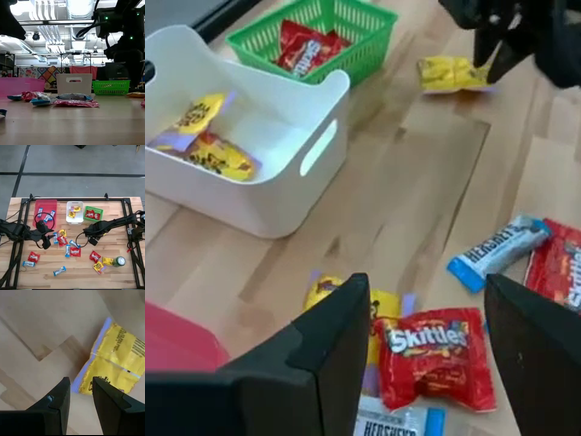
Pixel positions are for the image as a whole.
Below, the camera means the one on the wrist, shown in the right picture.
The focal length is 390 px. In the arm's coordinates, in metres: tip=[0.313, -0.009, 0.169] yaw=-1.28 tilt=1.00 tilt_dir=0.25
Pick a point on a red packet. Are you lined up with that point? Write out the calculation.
Red packet: at (435, 352)
Going straight down, the gripper lands at: (395, 411)
Offset right in the picture ≈ 0.025 m
Offset up in the picture ≈ 0.035 m
Picture right, in the arm's axes = (cos(yaw), sin(yaw)) = (cos(-1.28), sin(-1.28)) = (0.287, -0.958)
Picture up, in the arm's axes = (-sin(yaw), cos(yaw)) = (0.958, 0.287)
Move = offset right × picture right + offset up × picture up = 0.025 × (0.287, -0.958) + 0.035 × (0.958, 0.287) = (0.041, -0.014) m
Target = tip + move = (0.313, -0.009) + (0.041, -0.014) = (0.354, -0.023) m
Length of the move = √(0.041² + (-0.014)²) = 0.043 m
Lined up (within 0.02 m)? 0.043 ≥ 0.02, so no
